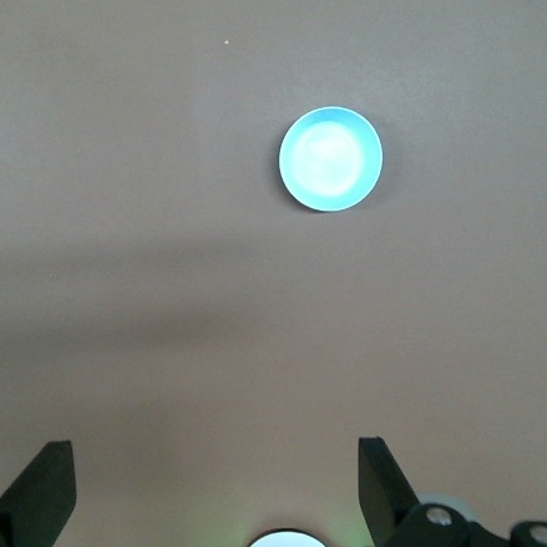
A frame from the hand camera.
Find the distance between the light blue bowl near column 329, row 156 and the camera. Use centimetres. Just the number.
60.3
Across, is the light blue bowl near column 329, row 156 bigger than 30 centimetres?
No.
